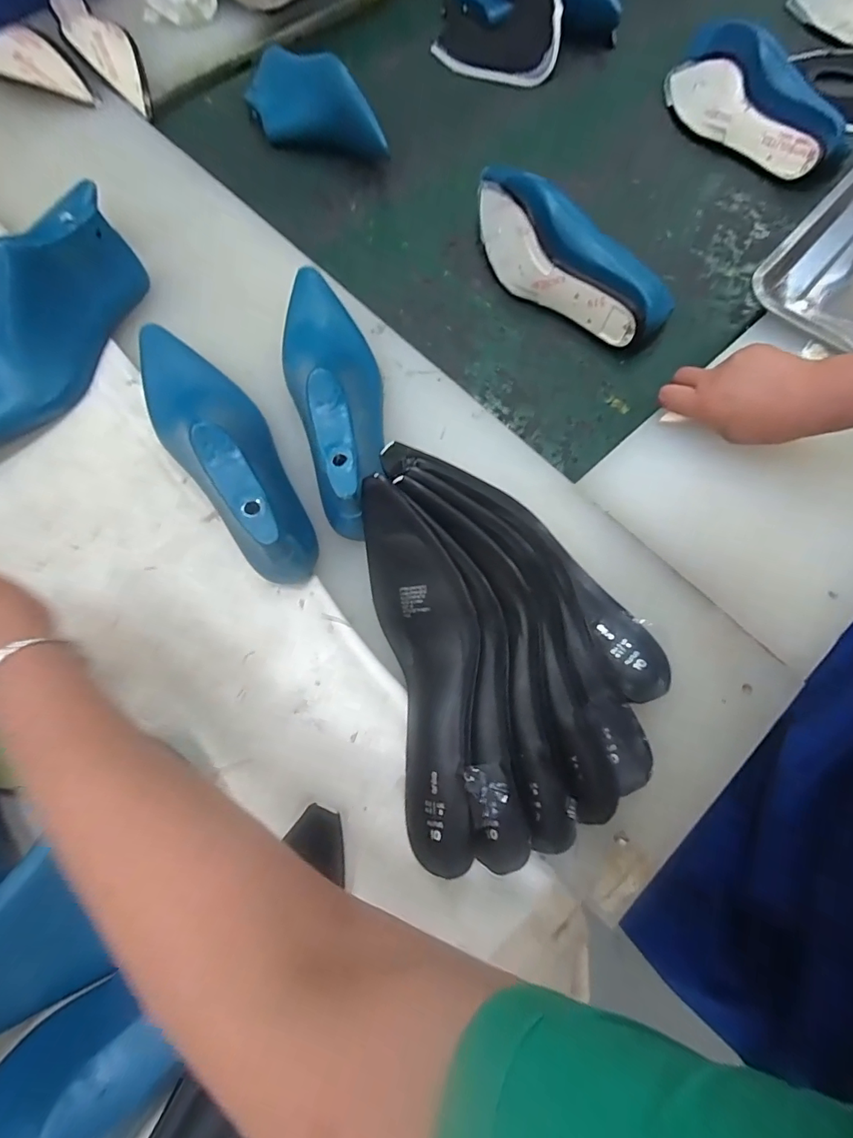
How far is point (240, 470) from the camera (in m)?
0.365
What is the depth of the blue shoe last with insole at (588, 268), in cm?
54.4
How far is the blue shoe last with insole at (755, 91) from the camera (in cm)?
65.2
